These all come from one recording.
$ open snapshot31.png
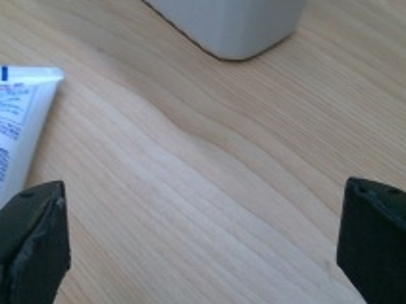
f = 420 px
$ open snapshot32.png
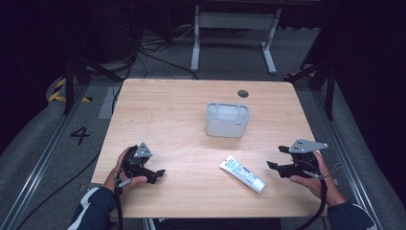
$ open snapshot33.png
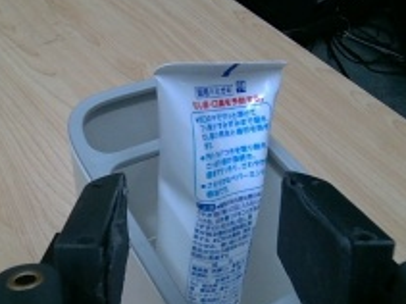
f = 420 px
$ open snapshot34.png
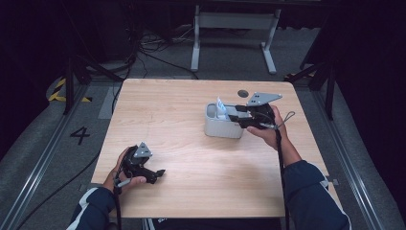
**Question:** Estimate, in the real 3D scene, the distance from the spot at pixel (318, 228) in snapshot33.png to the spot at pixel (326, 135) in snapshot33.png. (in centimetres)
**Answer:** I'd say 30.2 cm.

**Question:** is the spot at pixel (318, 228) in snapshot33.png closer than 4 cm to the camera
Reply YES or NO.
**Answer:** NO

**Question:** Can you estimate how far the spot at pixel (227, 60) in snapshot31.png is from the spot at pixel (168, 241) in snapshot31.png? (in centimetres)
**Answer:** About 11.6 cm.

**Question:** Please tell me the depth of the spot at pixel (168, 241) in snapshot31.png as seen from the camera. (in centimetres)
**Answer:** About 17.8 cm from the camera.

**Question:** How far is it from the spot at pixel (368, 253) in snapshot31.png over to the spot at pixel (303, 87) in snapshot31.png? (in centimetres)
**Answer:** 16.4 cm or so.

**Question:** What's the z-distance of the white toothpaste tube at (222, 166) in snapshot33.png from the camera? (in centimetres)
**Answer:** Roughly 14.6 cm.

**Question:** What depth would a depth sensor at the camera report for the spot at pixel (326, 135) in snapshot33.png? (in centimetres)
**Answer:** Its depth is about 37.0 cm.

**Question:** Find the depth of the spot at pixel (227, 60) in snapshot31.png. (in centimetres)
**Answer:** Roughly 24.4 cm from the viewpoint.

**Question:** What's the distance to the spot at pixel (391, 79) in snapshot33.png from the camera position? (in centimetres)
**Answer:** Depth: 174.9 cm.

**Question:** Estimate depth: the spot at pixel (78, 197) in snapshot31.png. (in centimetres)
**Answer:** 18.4 cm or so.

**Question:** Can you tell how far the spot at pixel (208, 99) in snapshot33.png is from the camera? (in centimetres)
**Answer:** The camera is 13.7 cm from the spot at pixel (208, 99) in snapshot33.png.

